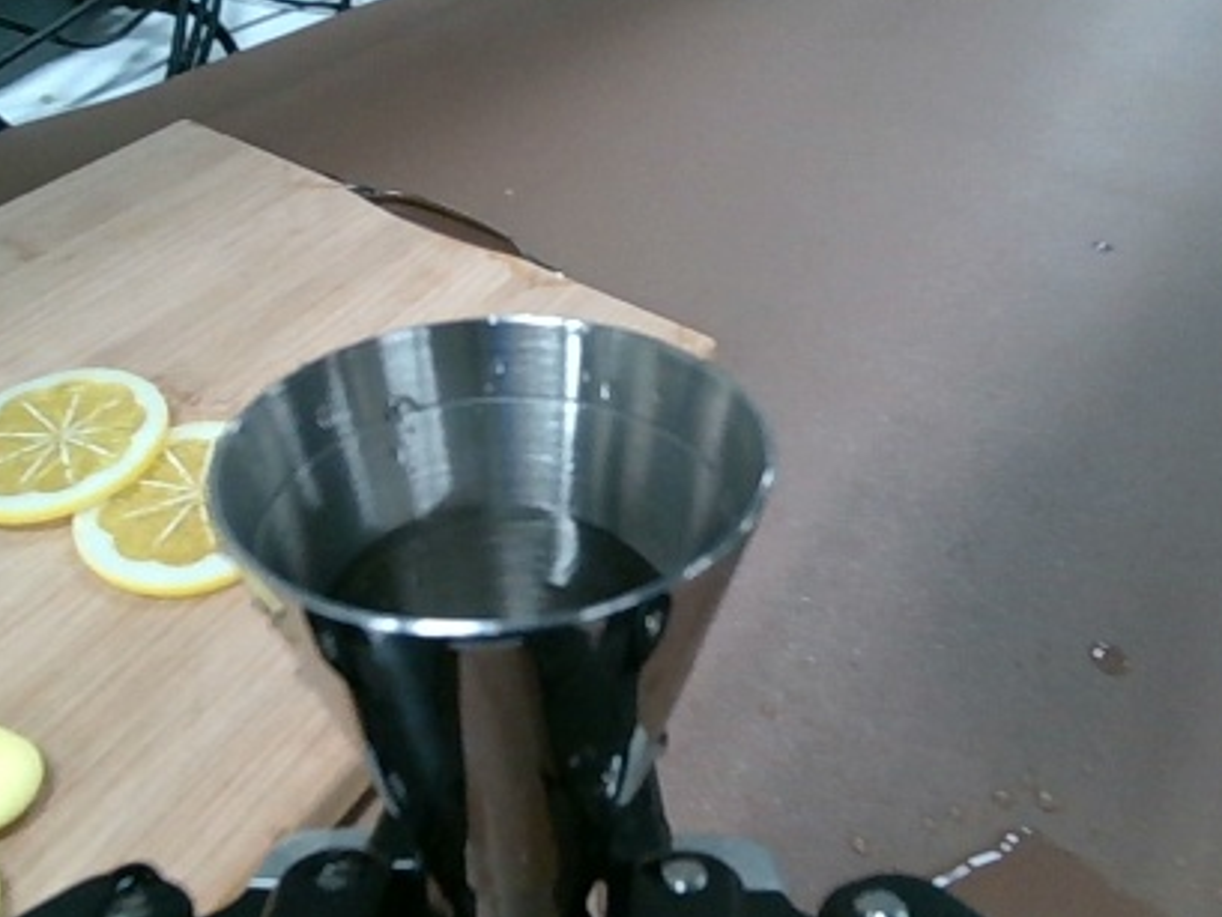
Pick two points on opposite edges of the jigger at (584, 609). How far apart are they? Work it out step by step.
Physical size ≈ 3.6 cm
Endpoints: (360, 724), (754, 523)
Apparent size = √((754 − 360)² + (724 − 523)²) = 442 px
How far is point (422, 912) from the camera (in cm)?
12.6
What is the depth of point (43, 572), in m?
0.284
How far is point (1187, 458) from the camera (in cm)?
39.4
